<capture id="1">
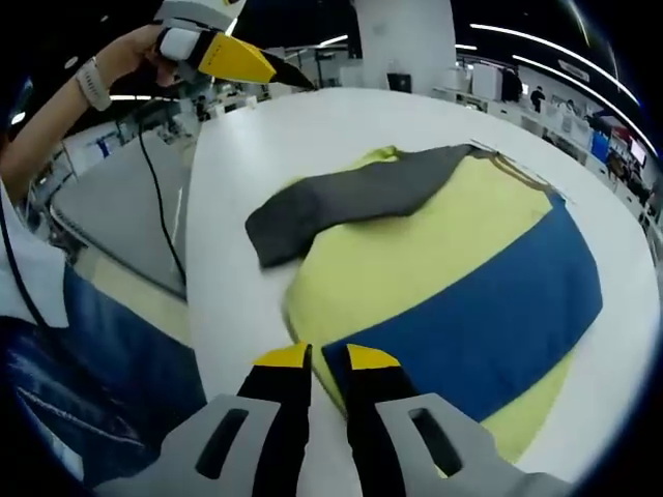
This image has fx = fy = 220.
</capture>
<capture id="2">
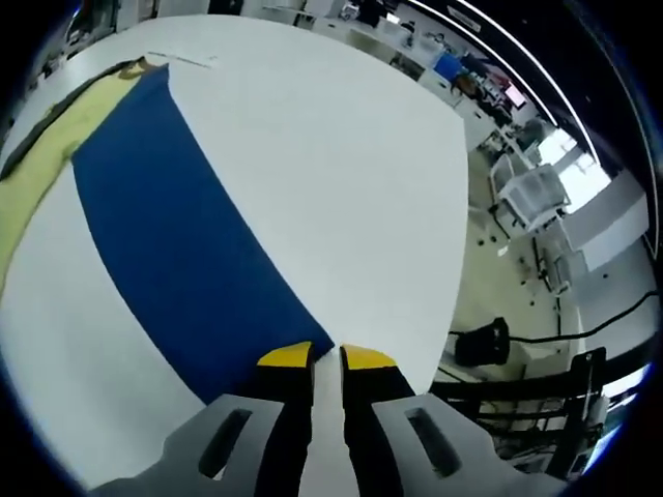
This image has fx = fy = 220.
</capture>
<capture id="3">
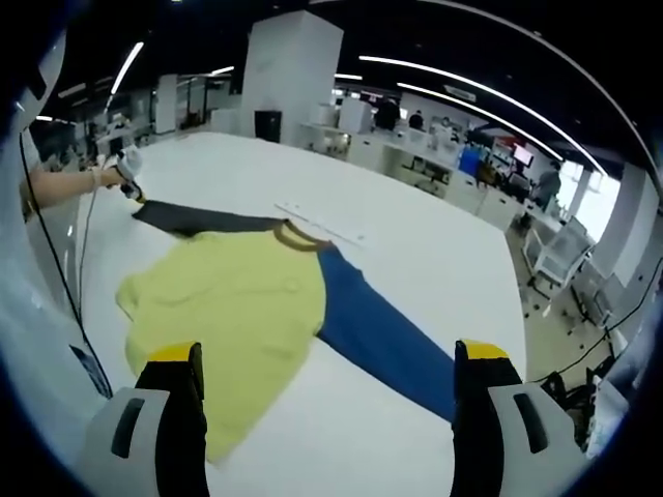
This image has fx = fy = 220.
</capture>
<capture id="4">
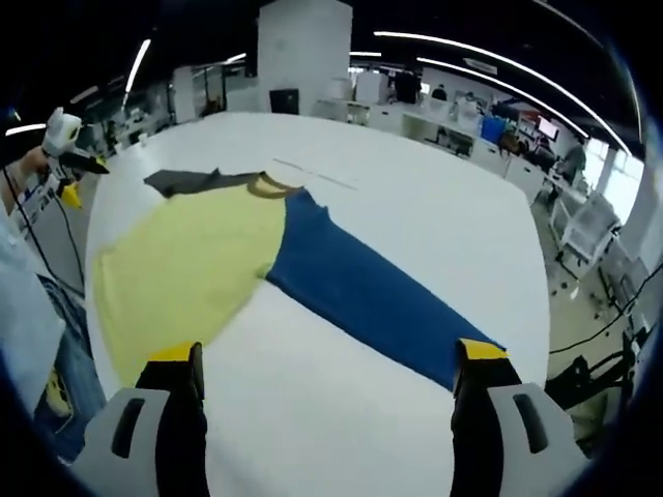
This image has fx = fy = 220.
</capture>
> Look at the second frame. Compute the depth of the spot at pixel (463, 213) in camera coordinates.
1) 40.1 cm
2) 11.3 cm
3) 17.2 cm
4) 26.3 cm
4
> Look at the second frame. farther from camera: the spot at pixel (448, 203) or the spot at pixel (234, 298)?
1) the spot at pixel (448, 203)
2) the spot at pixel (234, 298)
1
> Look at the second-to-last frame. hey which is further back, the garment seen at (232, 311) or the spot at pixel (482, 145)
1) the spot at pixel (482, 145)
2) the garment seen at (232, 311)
1
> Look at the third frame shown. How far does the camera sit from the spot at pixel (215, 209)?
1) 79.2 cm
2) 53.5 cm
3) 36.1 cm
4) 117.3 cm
2
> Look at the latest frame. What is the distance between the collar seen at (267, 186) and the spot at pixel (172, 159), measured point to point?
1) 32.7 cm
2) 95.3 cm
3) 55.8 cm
3
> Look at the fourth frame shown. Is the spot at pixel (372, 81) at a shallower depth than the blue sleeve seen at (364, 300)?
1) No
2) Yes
1
